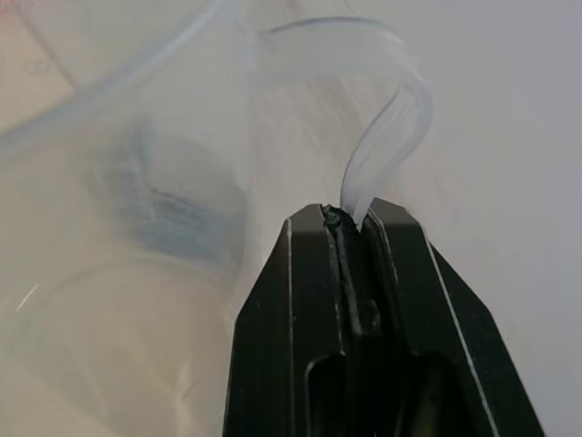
Query: Which lies at a shorter distance from the camera: pixel (294, 163) or pixel (392, 243)?
Result: Pixel (392, 243) is closest.
Query: Give me the depth of pixel (483, 229). Report lengths in centimeters.
Result: 58.7 centimeters from the camera.
Query: Estimate the camera's range to pixel (267, 283). Report lengths in centimeters.
Result: It's about 6.7 centimeters away.
